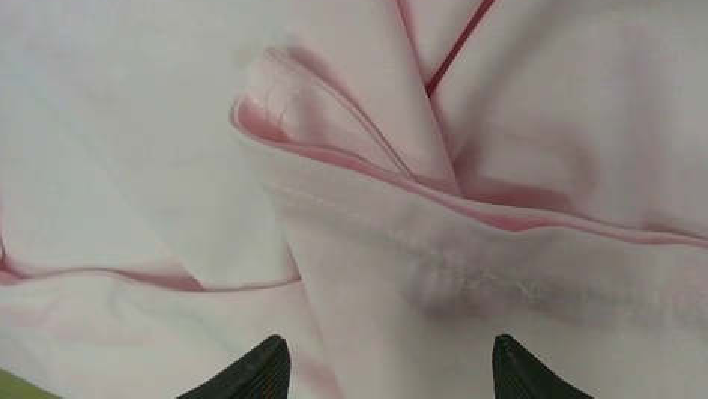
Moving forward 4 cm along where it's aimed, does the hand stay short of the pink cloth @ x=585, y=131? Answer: yes
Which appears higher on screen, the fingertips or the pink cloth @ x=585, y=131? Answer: the pink cloth @ x=585, y=131
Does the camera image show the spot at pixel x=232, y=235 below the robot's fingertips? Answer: no
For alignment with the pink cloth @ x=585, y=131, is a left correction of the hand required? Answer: no
